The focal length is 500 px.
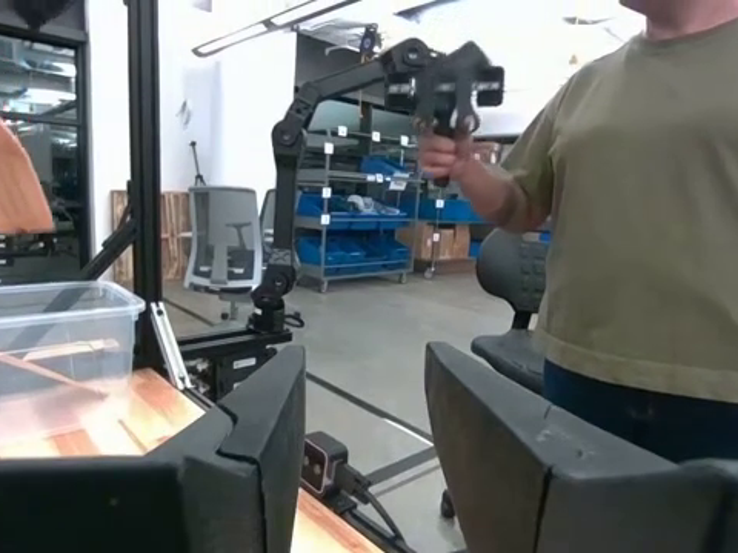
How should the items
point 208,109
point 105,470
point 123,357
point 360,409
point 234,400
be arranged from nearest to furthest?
1. point 105,470
2. point 234,400
3. point 123,357
4. point 360,409
5. point 208,109

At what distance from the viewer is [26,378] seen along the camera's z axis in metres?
0.51

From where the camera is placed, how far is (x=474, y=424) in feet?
0.27

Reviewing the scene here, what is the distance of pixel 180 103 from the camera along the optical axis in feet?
15.37

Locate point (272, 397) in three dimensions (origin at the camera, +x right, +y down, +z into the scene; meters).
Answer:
(-0.015, 0.019, 0.077)

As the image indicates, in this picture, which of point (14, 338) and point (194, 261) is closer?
point (14, 338)

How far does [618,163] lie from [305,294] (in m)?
4.69

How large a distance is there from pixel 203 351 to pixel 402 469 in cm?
152.7

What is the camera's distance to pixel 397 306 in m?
5.06

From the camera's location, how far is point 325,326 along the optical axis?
4163 mm

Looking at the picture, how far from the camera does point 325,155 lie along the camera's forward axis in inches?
209.18

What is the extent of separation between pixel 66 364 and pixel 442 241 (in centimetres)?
564.4

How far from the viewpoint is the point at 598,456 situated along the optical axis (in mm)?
62

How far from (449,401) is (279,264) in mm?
847

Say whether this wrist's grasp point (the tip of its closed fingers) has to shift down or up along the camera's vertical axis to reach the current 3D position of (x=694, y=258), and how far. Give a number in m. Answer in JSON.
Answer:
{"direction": "up", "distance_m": 0.040}

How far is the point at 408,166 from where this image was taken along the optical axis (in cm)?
591.1

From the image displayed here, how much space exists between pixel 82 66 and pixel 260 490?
5653mm

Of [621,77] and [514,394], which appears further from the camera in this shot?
[621,77]

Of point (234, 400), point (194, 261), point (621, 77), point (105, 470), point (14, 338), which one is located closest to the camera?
point (105, 470)

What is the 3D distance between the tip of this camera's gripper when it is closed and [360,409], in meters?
2.68

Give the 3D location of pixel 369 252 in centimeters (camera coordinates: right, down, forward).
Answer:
(-0.6, -26.7, 565.1)

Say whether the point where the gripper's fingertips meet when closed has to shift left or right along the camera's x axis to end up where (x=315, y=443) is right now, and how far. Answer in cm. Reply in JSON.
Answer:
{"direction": "left", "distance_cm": 5.3}

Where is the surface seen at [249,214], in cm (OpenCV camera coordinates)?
(-81.2, -42.1, 332.4)

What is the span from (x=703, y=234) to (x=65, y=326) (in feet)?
2.39

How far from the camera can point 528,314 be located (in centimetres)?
167.5

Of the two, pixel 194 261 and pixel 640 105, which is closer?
pixel 640 105

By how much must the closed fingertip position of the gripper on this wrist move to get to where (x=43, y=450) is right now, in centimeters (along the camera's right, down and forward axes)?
(-36.0, 17.3, 40.5)
